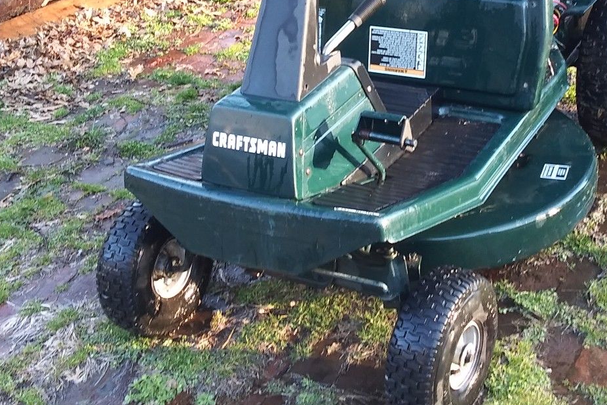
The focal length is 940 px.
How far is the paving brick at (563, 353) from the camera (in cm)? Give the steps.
Opposite edges: (570, 332), (549, 368)
Actual size ≈ 11.8 cm
Apparent size = √((570 - 549)² + (368 - 332)²) = 42 px
Distance from the camera = focal length × actual size / apparent size = 940 × 11.8 / 42 = 264.1 cm
